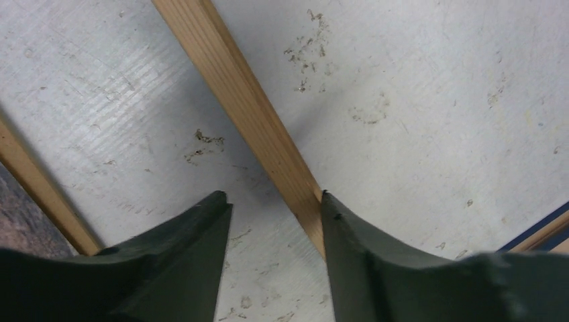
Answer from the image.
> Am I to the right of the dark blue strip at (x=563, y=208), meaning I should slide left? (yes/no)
no
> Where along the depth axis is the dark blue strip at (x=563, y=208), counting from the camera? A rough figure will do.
approximately 237 millimetres
